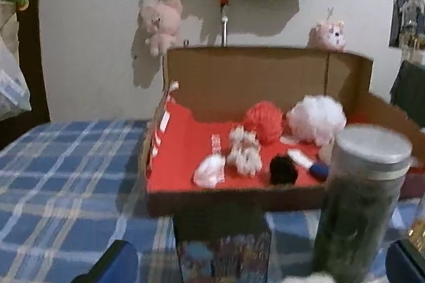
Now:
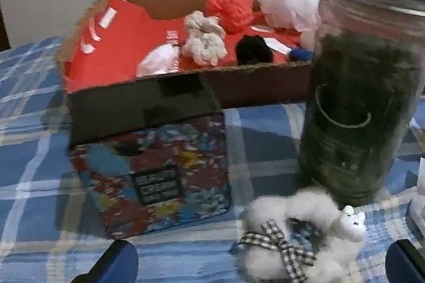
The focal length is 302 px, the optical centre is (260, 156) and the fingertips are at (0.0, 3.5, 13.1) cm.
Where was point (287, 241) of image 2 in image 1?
out of view
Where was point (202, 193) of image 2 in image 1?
[250, 273]
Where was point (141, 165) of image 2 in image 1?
[218, 255]
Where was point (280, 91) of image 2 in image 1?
[302, 203]
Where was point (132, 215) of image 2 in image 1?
out of view
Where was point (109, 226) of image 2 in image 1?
out of view
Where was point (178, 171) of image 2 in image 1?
[239, 260]
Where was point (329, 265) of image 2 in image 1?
out of view
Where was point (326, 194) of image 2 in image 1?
[329, 276]
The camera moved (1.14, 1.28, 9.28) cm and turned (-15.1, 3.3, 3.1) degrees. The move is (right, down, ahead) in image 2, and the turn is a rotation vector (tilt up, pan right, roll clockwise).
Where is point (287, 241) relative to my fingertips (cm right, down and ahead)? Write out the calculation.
Match in image 1: out of view, so can't triangulate
Estimated depth: about 13.4 cm
Right of the camera = (x - centre x) * depth / focal length = (287 - 260) * 13.4 / 302 = 1.2 cm
Down from the camera = (y - centre y) * depth / focal length = (241 - 156) * 13.4 / 302 = 3.8 cm
Offset = (right, down, depth) - fingertips = (1.2, 3.8, 13.4) - (0.0, 3.5, 13.1) = (1.2, 0.3, 0.3) cm
Between the fingers? yes
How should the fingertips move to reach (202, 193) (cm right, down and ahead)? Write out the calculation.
Match in image 1: (250, 273)
Lens distortion: small
With the camera's turn undone = (250, 273) rotated by (15.1, -3.3, -3.1) degrees = (238, 189)
Parallax in x = 238 - 202 = 36 px
Pixels from centre = 238 - 260 = -22 px
Depth = (focal length * move right - pixels from centre * move ahead) / parallax = (302 * 1.14 - (-22) * 9.28) / 36 = (344.28 - (-204.16)) / 36 = 548.44 / 36 = 15.2 cm
Right of the camera = (x - centre x) * depth / focal length = (202 - 260) * 15.2 / 302 = -2.9 cm
Down from the camera = (y - centre y) * depth / focal length = (193 - 156) * 15.2 / 302 = 1.9 cm
Offset = (right, down, depth) - fingertips = (-2.9, 1.9, 15.2) - (0.0, 3.5, 13.1) = (-2.9, -1.6, 2.1) cm
Between the fingers? no
